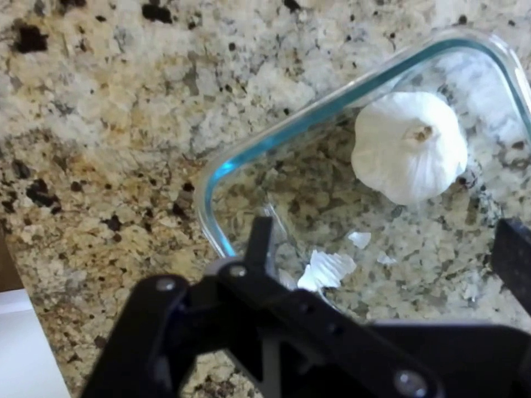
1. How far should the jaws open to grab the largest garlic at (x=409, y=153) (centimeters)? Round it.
Approximately 6cm.
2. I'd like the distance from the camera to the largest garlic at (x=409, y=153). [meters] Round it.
Roughly 0.20m.
